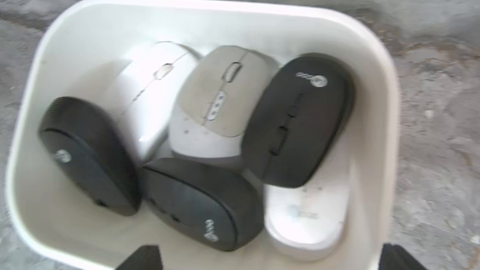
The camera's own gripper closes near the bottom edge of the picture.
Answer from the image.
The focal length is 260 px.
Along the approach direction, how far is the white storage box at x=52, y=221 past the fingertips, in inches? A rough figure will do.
3
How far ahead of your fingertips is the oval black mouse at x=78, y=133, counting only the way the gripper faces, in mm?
92
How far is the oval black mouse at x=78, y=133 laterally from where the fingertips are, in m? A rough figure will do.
0.14 to the left
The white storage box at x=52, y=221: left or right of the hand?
left
